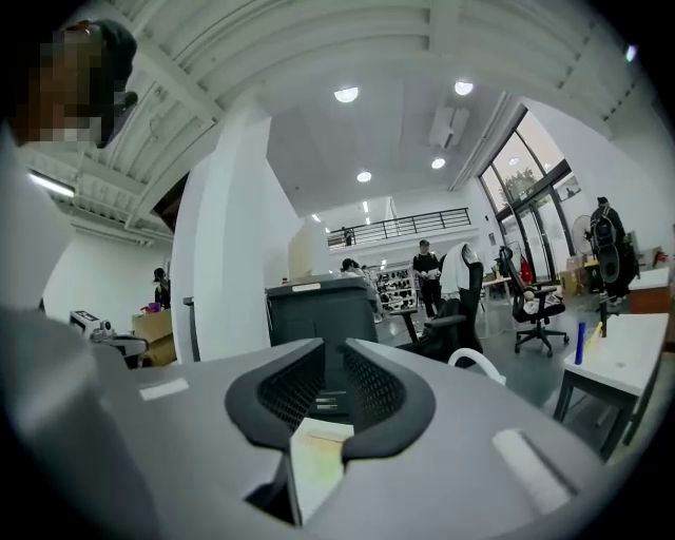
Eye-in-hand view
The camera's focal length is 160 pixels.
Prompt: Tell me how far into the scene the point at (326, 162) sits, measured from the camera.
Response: 5.015 metres

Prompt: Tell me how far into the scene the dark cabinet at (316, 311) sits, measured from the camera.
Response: 0.729 metres

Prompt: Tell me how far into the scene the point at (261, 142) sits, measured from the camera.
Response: 0.806 metres

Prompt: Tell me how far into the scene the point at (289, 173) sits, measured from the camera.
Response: 5.370 metres

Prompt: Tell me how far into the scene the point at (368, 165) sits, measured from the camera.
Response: 5.137 metres

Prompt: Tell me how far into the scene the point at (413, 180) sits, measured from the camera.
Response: 5.806 metres

